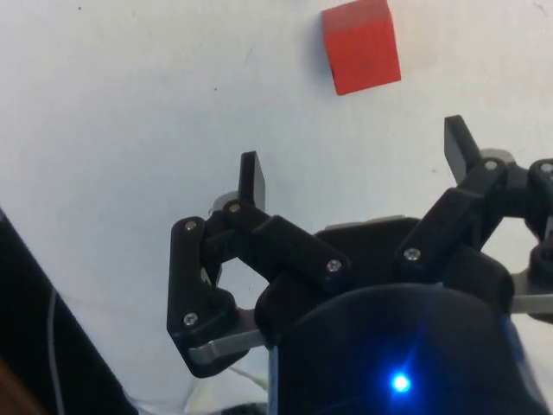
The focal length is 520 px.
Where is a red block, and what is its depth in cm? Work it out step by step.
Position in the image: (358, 28)
Endpoints: (326, 53), (394, 36)
Apparent size = sqrt((394 - 326)**2 + (53 - 36)**2) = 70 px
Physical size ~ 4.8 cm
Distance = focal length * physical size / apparent size = 520 * 4.8 / 70 = 35.7 cm
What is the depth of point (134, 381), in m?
0.770
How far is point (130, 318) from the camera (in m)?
0.674
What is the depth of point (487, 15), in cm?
40.7
